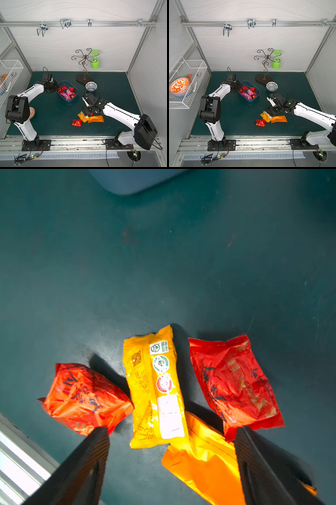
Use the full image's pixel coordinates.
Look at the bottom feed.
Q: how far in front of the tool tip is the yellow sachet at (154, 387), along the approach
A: 0.073 m
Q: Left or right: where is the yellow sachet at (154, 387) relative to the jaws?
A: Left
